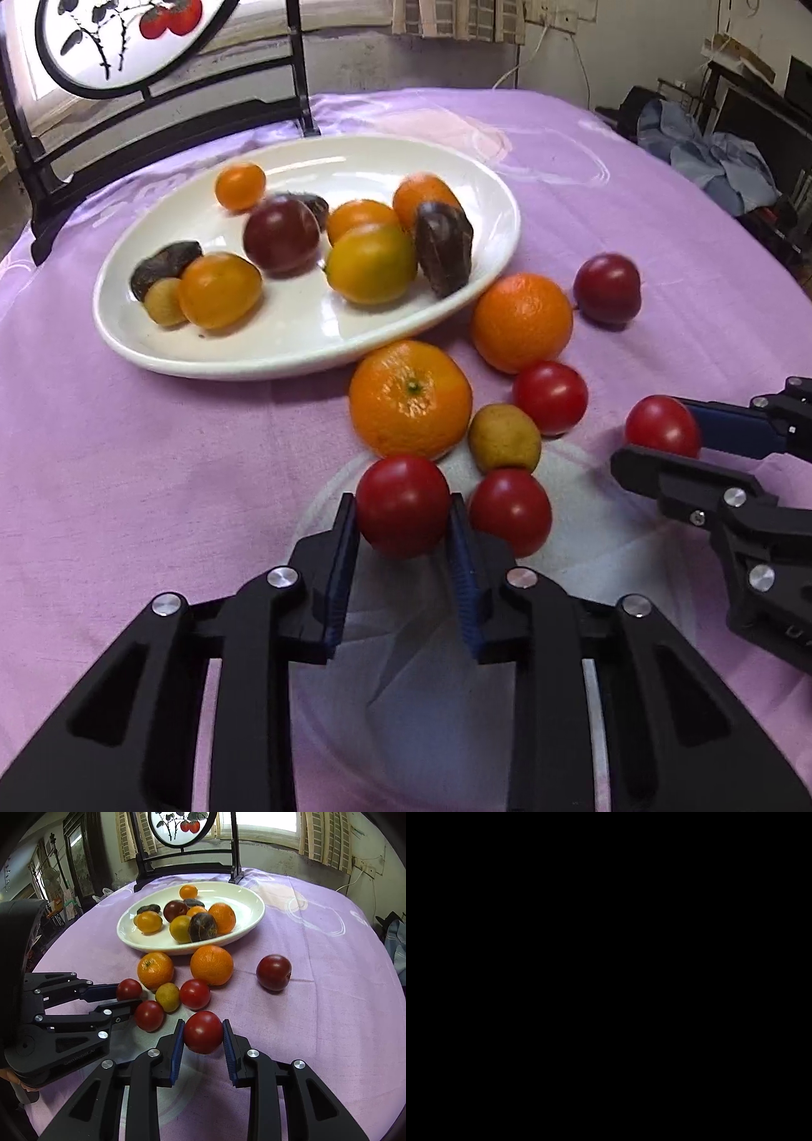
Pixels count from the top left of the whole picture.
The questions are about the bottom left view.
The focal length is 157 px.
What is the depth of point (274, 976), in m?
0.143
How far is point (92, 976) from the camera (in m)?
0.207
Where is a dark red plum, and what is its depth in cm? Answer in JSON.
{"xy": [274, 972], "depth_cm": 14.3}
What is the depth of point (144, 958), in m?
0.163
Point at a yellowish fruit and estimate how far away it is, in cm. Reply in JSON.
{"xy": [167, 996], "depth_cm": 14.7}
